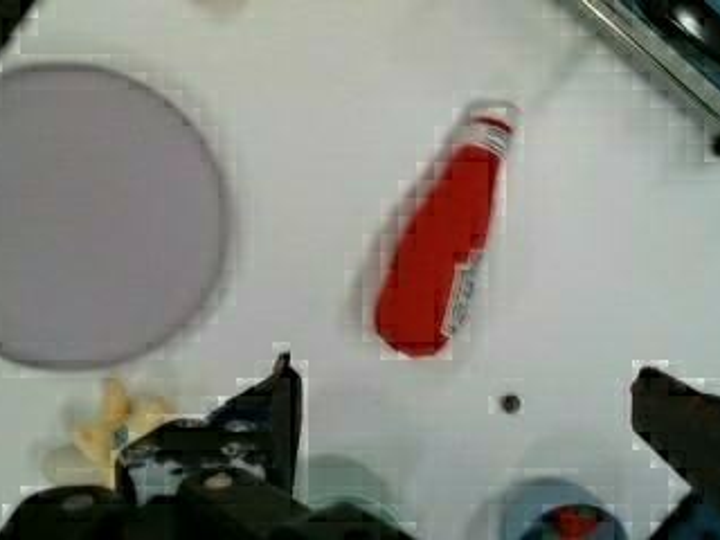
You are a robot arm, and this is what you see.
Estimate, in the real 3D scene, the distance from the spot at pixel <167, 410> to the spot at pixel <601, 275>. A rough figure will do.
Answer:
14 in
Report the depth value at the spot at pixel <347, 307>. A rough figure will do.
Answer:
22 in
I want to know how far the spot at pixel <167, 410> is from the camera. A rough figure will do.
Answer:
21 in
